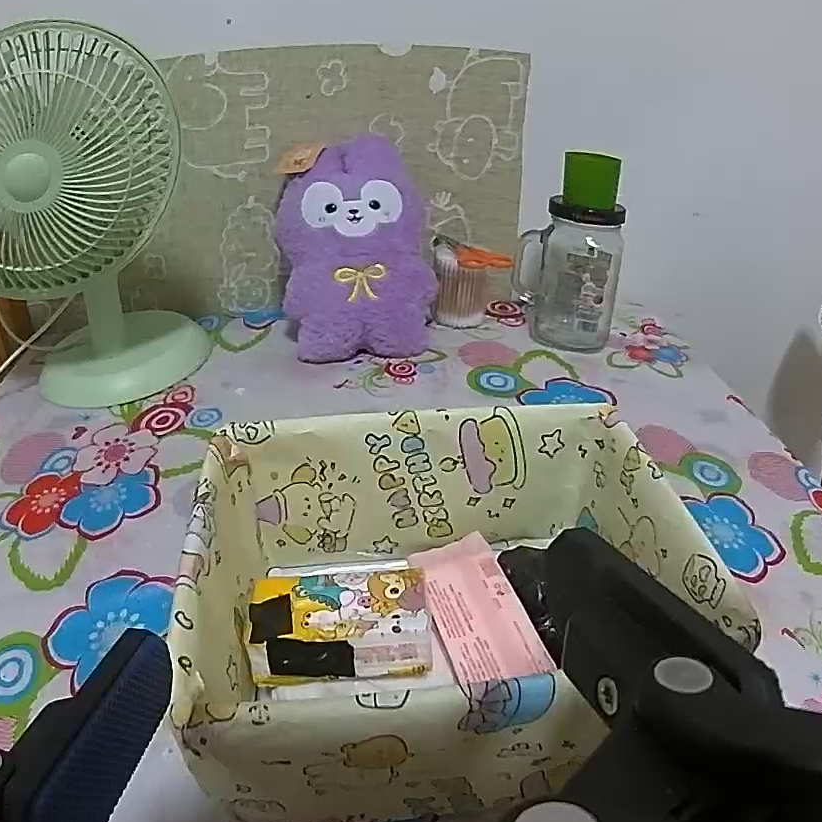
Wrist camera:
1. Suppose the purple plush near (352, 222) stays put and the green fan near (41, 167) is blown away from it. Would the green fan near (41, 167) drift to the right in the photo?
no
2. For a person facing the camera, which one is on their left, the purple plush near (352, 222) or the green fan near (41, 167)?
the purple plush
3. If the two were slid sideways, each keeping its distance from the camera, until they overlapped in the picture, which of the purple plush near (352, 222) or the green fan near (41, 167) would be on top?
the green fan
